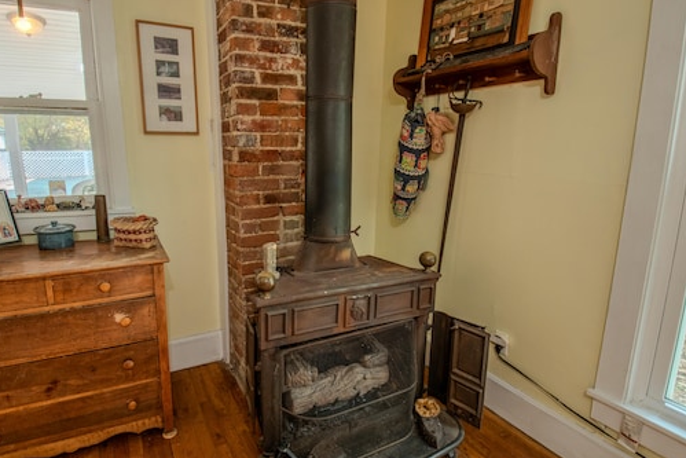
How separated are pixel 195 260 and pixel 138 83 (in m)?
1.01

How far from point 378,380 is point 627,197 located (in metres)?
1.20

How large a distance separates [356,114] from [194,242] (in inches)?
49.8

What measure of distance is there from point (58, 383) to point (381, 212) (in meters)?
1.94

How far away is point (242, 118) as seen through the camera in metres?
1.77

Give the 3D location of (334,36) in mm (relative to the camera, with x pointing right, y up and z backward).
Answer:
(-39, 784, -1569)

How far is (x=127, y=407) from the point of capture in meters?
1.63

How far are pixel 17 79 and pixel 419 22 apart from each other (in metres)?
2.06

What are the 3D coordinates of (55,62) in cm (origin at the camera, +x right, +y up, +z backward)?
(-139, 80, -176)

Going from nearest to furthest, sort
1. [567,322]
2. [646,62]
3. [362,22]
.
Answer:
[646,62] < [567,322] < [362,22]

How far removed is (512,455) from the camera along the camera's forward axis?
1750mm

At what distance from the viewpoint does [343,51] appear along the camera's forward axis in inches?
63.2

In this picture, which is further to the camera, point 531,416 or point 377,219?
point 377,219

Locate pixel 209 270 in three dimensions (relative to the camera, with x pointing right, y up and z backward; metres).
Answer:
(-0.81, -0.25, -2.28)

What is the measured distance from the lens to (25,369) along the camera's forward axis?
1420mm

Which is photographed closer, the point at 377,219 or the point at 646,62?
the point at 646,62

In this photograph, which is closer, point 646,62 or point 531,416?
point 646,62

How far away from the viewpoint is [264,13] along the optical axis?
68.5 inches

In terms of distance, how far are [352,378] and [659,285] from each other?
119cm

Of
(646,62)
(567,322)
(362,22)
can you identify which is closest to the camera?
(646,62)

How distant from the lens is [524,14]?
65.9 inches

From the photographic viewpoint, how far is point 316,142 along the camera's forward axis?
168 cm

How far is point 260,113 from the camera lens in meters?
1.80
